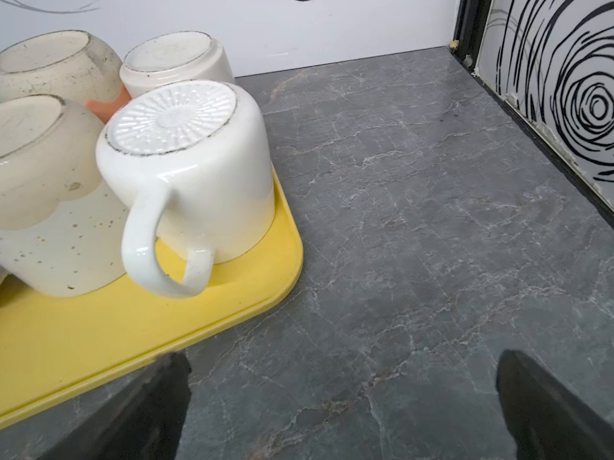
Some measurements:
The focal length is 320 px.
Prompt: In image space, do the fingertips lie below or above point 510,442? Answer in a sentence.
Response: In the camera image, the fingertips are above point 510,442.

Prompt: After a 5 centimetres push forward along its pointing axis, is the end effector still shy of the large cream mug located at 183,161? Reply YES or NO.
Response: YES

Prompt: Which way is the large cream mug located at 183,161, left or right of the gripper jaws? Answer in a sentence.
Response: Relative to my fingers, the large cream mug located at 183,161 is on my left.

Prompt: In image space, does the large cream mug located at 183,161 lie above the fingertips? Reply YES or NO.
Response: YES.

